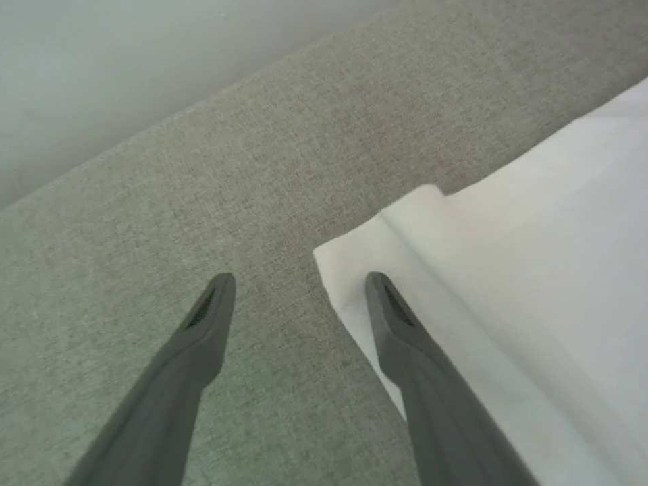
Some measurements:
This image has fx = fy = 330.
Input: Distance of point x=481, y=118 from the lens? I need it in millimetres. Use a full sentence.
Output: The depth of point x=481, y=118 is 137 millimetres.
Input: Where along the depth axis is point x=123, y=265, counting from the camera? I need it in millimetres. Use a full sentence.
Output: The z-distance from the camera to point x=123, y=265 is 132 millimetres.
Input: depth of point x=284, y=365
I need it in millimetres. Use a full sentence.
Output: Point x=284, y=365 lies at roughly 115 millimetres from the camera.
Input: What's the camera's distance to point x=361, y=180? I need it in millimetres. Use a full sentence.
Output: From the viewpoint of this photo, point x=361, y=180 is 133 millimetres away.
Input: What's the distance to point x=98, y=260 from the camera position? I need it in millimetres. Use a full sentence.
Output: The distance between the lens and point x=98, y=260 is 134 millimetres.
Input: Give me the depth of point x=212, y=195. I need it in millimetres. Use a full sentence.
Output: In camera coordinates, point x=212, y=195 has a depth of 134 millimetres.
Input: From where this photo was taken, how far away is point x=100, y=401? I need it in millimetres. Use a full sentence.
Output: From where the picture was taken, point x=100, y=401 is about 117 millimetres away.
